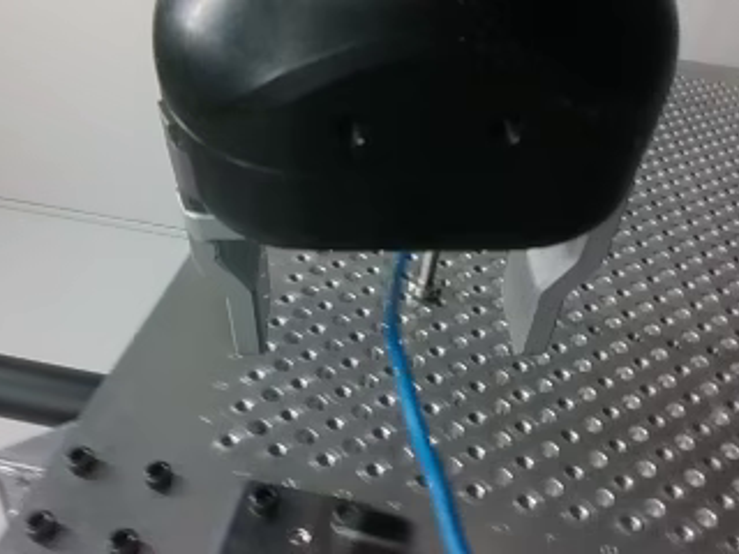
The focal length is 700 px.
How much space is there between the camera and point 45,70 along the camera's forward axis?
1.412 m

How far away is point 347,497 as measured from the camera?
0.265 metres

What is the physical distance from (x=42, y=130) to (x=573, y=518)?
1.503m

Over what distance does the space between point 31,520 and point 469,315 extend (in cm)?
22.6

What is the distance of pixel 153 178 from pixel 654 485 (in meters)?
1.395

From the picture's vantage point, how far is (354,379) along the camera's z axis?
32.0cm

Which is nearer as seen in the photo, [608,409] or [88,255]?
[608,409]

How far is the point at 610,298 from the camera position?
1.316ft

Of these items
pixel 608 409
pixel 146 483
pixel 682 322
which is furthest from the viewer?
pixel 682 322

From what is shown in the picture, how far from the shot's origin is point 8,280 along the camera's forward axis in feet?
4.644

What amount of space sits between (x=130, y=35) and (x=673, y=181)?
1.126 meters

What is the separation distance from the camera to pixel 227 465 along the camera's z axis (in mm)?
271

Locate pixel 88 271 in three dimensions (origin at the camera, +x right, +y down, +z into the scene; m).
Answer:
(-0.596, -0.012, 1.469)

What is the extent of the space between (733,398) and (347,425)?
189mm

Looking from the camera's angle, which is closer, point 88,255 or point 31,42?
point 31,42

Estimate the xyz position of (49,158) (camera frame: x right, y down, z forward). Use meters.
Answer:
(-0.704, -0.262, 1.527)

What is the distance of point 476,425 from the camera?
30.7cm

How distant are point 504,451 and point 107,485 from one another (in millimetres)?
160

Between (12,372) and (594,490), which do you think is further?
(12,372)

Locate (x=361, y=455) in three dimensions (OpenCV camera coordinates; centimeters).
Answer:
(-0.3, 7.3, 28.4)

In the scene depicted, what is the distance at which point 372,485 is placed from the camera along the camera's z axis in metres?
0.272

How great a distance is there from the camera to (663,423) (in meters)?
0.323

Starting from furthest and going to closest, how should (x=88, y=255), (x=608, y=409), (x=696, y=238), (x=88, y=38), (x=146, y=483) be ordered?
(x=88, y=255)
(x=88, y=38)
(x=696, y=238)
(x=608, y=409)
(x=146, y=483)
